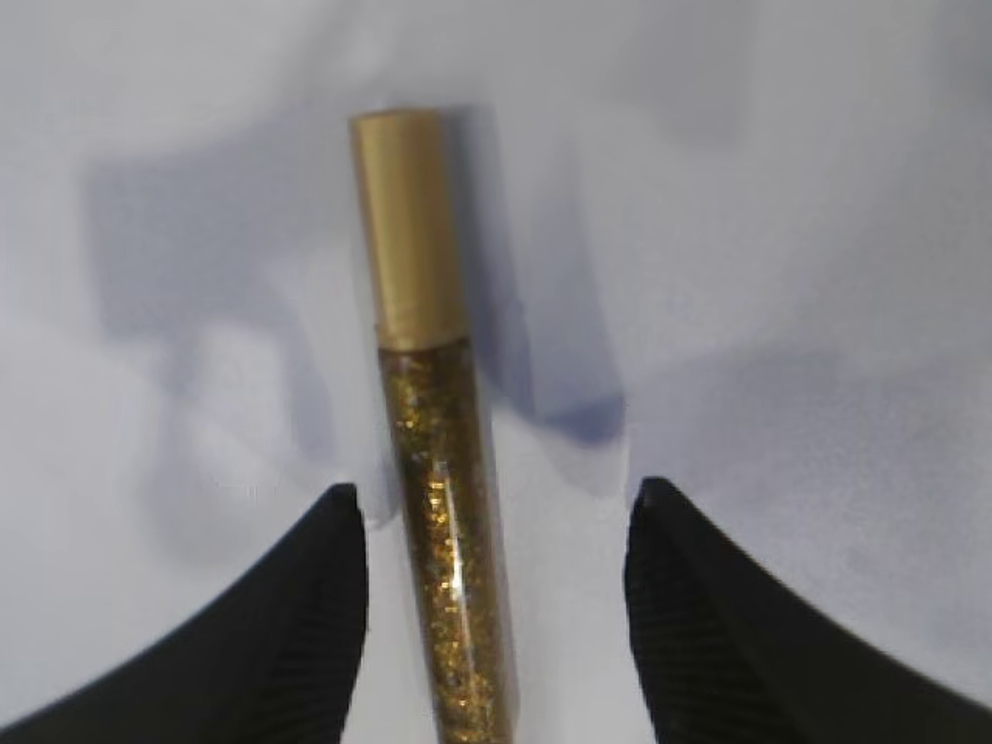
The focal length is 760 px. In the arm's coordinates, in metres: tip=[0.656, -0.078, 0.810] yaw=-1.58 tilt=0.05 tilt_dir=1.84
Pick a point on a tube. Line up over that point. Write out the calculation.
Tube: pixel (431, 467)
Going straight down, the gripper lands at: (492, 502)
Gap right in the picture ≈ -0.009 m
Gap up in the picture ≈ 0.009 m
Picture right, in the arm's axes = (cos(yaw), sin(yaw)) = (cos(-1.58), sin(-1.58)) = (-0.009, -1.000)
Picture up, in the arm's axes = (-sin(yaw), cos(yaw)) = (1.000, -0.009)
Move = gap right · picture right + gap up · picture up = -0.009 · (-0.009, -1.000) + 0.009 · (1.000, -0.009) = (0.009, 0.009) m
Target = tip + move = (0.656, -0.078) + (0.009, 0.009) = (0.665, -0.069) m
Length of the move = √(0.009² + 0.009²) = 0.013 m
Lined up to begin with (within 0.02 m)? 0.013 < 0.02, so yes
